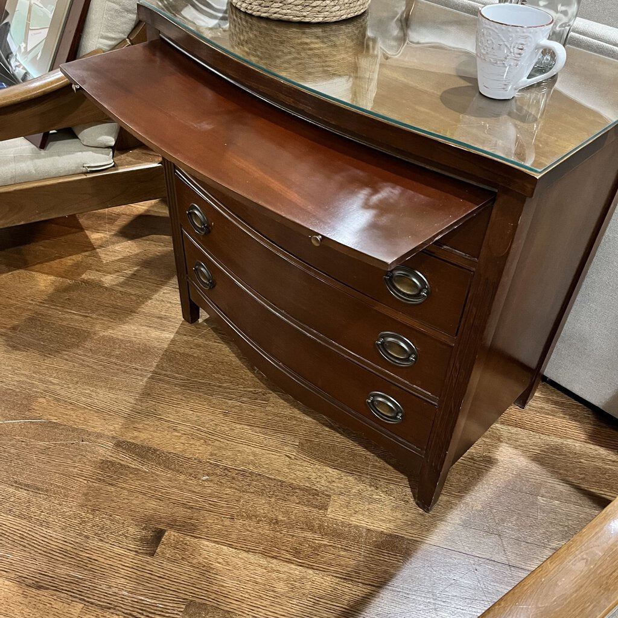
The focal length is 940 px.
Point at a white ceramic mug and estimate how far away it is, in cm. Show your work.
Location: (512, 47)
Edge pixels: (493, 98), (528, 6)
Size in pixels = √((528 - 493)² + (98 - 6)²) = 98 px
Actual size ≈ 12.6 cm
Depth = focal length × actual size / size in pixels = 940 × 12.6 / 98 = 120.9 cm
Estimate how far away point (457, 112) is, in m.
1.23
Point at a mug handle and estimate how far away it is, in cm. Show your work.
Location: (553, 70)
Edge pixels: (518, 89), (562, 45)
Size in pixels = √((562 - 518)² + (89 - 45)²) = 62 px
Actual size ≈ 8.1 cm
Depth = focal length × actual size / size in pixels = 940 × 8.1 / 62 = 122.8 cm
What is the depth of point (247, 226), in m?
1.50
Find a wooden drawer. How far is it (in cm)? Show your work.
Location: (349, 266)
Edge pixels: (178, 192), (462, 308)
Size in pixels = √((462 - 178)² + (308 - 192)²) = 307 px
Actual size ≈ 44.4 cm
Depth = focal length × actual size / size in pixels = 940 × 44.4 / 307 = 135.9 cm
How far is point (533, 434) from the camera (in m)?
1.77
